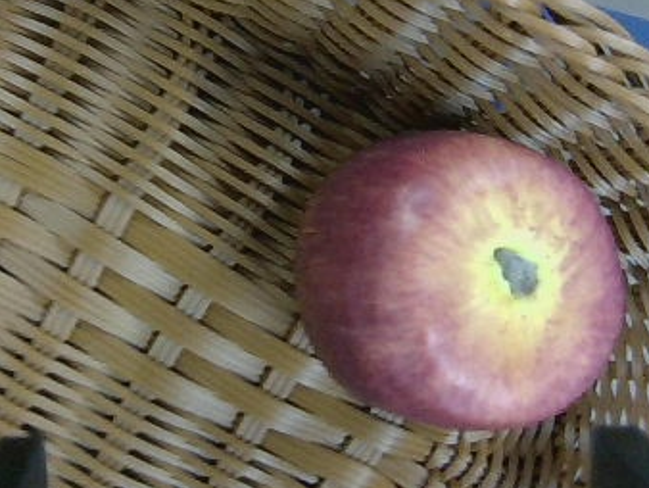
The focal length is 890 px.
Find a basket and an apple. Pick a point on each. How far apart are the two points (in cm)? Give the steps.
Basket: at (20, 16), depth ≈ 25.1 cm
Apple: at (463, 289), depth ≈ 20.0 cm
Offset across the image ≈ 13.2 cm
Depth offset = 25.1 − 20.0 = 5.1 cm
Total distance = √(offset across the image² + depth offset²) = √(13.2² + 5.1²) = 14.2 cm
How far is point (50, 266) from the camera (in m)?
0.26
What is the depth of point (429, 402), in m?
0.21
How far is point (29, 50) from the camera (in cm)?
25.4
